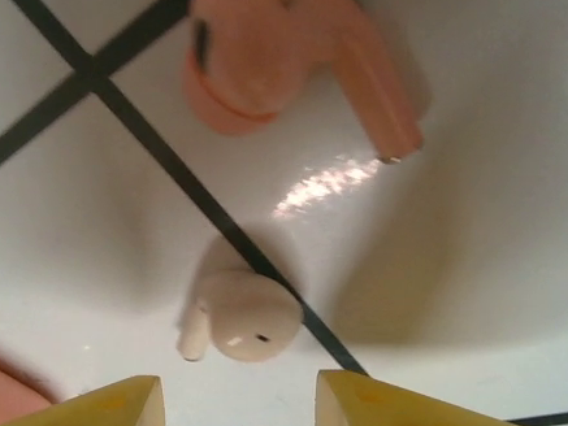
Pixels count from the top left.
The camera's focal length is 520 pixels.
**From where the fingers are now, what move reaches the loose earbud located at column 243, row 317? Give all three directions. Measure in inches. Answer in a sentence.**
The move that takes the tool tip to the loose earbud located at column 243, row 317, in its own frame, is 0.0 inches right, 0.8 inches up and 0.0 inches back.

